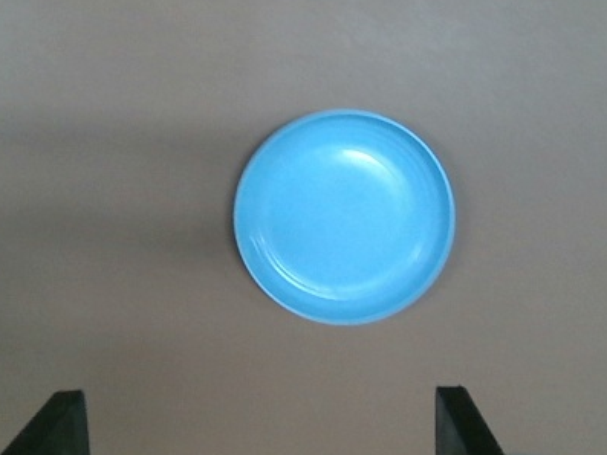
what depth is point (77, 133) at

0.542 m.

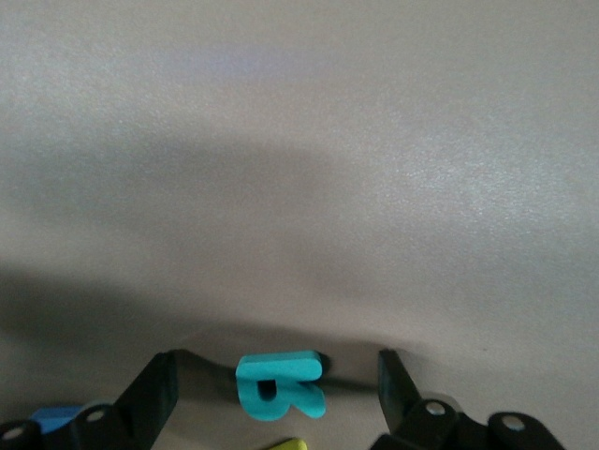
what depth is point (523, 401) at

0.149 m.

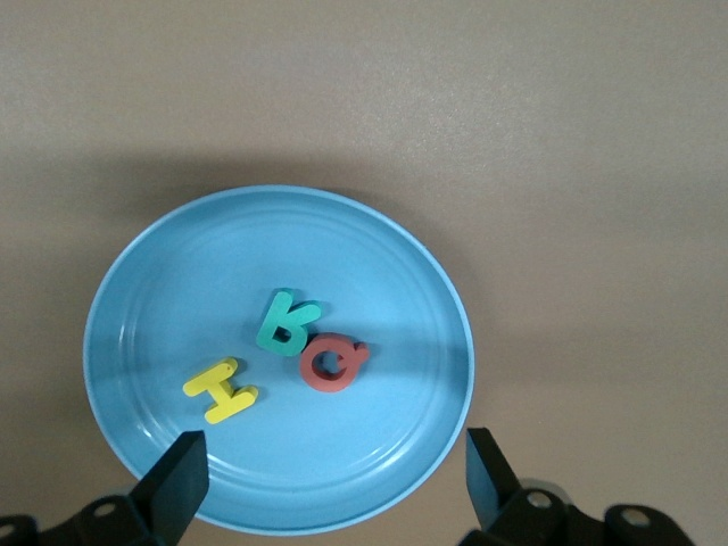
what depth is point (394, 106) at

0.214 m.

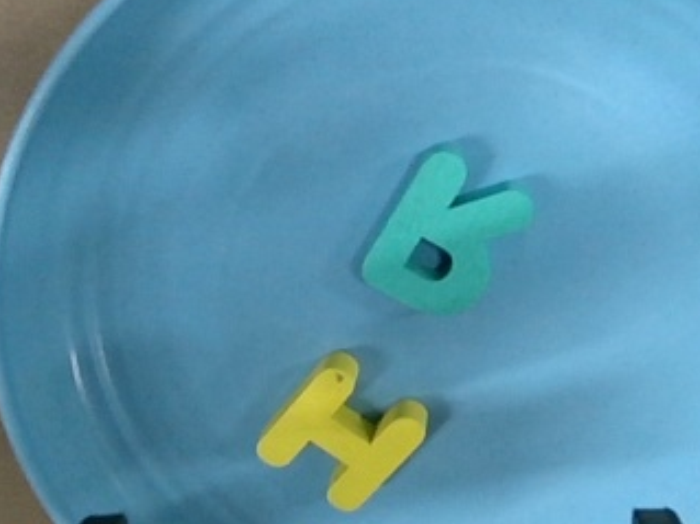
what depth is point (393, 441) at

0.196 m.

